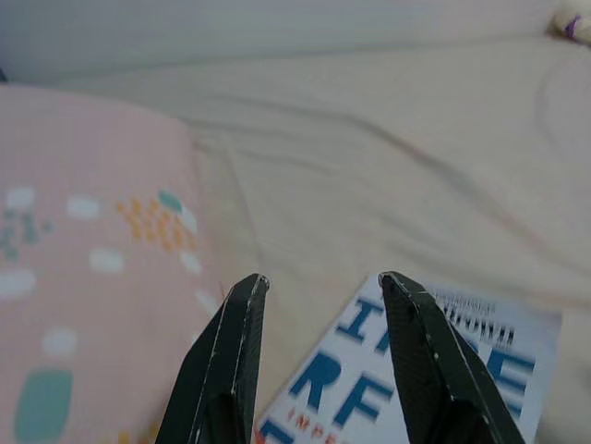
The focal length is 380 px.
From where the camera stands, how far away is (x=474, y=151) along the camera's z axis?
0.517 metres

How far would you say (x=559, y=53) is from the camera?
0.840 meters

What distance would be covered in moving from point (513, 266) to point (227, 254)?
278mm

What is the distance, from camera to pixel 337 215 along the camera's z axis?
422 millimetres

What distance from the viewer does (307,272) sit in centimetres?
35.8

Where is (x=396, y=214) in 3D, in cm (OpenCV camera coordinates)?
(11.0, -1.0, 42.1)

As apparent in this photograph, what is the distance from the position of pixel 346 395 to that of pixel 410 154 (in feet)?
1.158

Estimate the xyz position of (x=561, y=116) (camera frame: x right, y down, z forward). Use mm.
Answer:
(421, -171, 596)

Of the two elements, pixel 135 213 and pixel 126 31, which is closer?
pixel 135 213

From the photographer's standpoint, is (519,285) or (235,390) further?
(519,285)

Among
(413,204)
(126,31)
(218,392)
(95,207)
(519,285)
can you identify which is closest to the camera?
(218,392)

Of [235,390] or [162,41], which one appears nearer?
[235,390]

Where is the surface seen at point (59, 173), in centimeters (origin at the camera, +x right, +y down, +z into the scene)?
(-17.1, -3.5, 26.8)

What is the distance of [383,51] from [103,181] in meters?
0.764

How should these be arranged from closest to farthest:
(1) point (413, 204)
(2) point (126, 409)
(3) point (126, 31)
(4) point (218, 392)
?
(4) point (218, 392) < (2) point (126, 409) < (1) point (413, 204) < (3) point (126, 31)

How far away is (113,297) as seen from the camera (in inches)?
7.60

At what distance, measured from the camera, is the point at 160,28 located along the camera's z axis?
778mm

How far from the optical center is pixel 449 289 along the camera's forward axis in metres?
0.339

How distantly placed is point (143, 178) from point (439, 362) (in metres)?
0.288

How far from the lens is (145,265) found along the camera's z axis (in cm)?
22.4

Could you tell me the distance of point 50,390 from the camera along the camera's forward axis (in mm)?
146

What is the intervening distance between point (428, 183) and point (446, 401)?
0.425 m

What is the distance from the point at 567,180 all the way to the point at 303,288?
1.198ft
